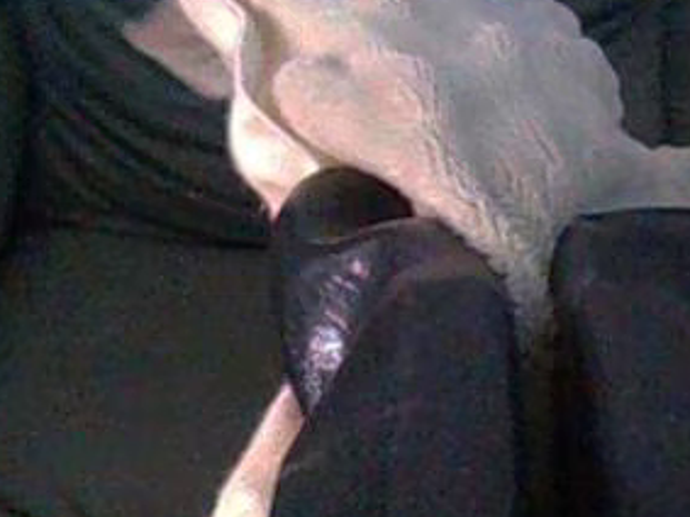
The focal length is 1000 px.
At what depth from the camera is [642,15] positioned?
2.526 ft

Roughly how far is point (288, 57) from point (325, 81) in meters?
0.01

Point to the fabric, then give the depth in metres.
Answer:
(391,76), 0.107 metres

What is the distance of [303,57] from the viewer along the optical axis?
11.8cm

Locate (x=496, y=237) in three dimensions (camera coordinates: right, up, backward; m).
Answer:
(0.014, 0.002, -0.090)

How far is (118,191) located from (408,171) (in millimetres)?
620

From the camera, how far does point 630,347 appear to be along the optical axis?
69 mm

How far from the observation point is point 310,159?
110mm

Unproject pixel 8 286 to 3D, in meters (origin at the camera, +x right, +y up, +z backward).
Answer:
(-0.207, -0.016, -0.638)

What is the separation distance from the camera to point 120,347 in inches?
23.66

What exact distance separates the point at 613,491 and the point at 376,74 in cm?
6.1

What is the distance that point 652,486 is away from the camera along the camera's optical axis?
60mm

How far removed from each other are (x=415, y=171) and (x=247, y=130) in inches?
1.26

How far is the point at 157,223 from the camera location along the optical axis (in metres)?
0.70

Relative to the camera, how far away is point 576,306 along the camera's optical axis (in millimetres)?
78
